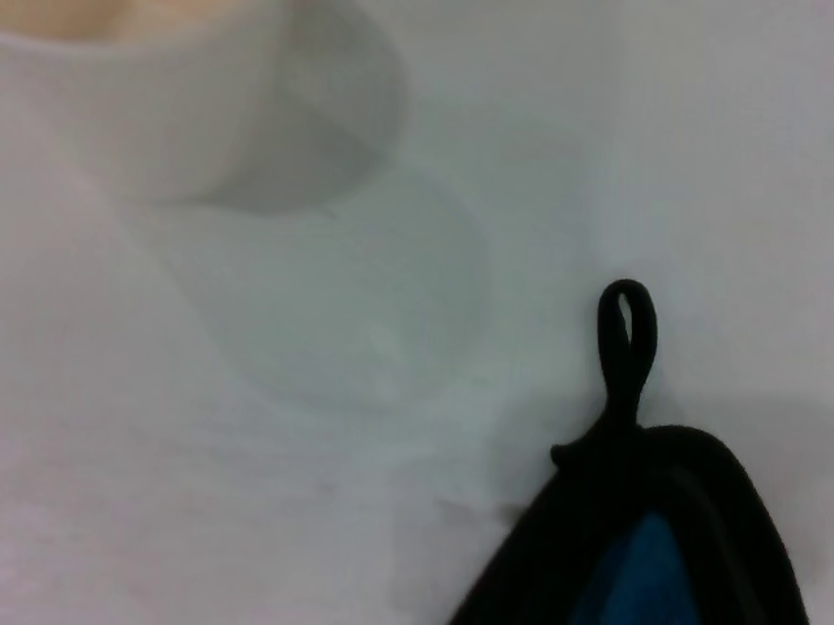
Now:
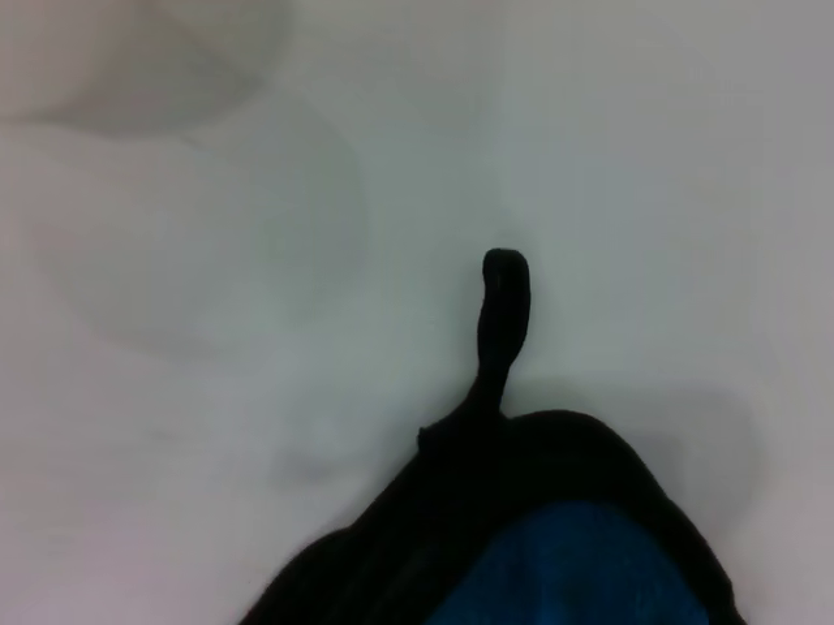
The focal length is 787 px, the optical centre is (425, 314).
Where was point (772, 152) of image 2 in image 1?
out of view
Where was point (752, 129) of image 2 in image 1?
out of view
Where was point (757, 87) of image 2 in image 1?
out of view
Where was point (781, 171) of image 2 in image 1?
out of view
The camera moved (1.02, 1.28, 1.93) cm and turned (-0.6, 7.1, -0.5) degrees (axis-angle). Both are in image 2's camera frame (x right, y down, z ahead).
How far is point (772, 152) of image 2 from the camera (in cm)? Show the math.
Match in image 1: out of view, so can't triangulate
Estimated depth ~ 22.8 cm
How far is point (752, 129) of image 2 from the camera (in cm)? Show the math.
Match in image 1: out of view, so can't triangulate
Estimated depth ~ 22.7 cm
